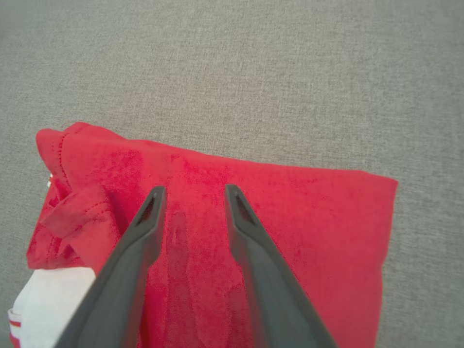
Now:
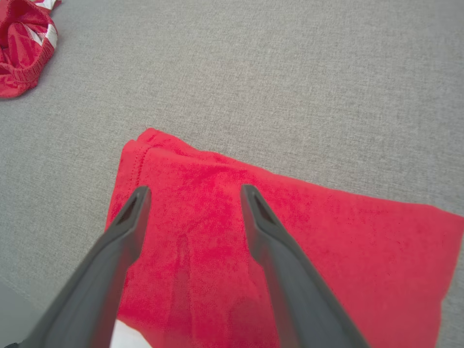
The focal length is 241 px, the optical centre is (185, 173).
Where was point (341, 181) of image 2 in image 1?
[274, 156]
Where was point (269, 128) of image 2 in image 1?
[201, 109]
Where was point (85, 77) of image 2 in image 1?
[16, 78]
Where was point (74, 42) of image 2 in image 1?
[5, 43]
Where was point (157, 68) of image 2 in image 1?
[88, 59]
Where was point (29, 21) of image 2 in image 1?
out of view
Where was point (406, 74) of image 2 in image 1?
[336, 38]
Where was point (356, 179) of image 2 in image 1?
[289, 152]
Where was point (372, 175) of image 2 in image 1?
[305, 146]
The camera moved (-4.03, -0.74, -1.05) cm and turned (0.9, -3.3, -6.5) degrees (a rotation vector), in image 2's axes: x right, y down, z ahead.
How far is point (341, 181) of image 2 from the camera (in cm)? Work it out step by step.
Same point in image 1: (274, 156)
Lens distortion: small
Corrected for the turn = (274, 156) rotated by (-0.9, 3.3, 6.5) degrees = (291, 171)
Disparity in x = 291 - 341 = -50 px
Pixels from centre = 291 - 185 = 106 px
Depth = (focal length * move right - pixels from centre * move ahead) / disparity = (241 * (-4.03) - 106 * (-1.05)) / (-50) = (-971.23 - (-111.3)) / (-50) = -859.93 / (-50) = 17.2 cm
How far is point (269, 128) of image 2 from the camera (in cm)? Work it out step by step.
Same point in image 1: (201, 109)
Lens distortion: small
Corrected for the turn = (201, 109) rotated by (-0.9, 3.3, 6.5) degrees = (222, 116)
Disparity in x = 222 - 269 = -47 px
Pixels from centre = 222 - 185 = 37 px
Depth = (focal length * move right - pixels from centre * move ahead) / disparity = (241 * (-4.03) - 37 * (-1.05)) / (-47) = (-971.23 - (-38.85)) / (-47) = -932.38 / (-47) = 19.8 cm
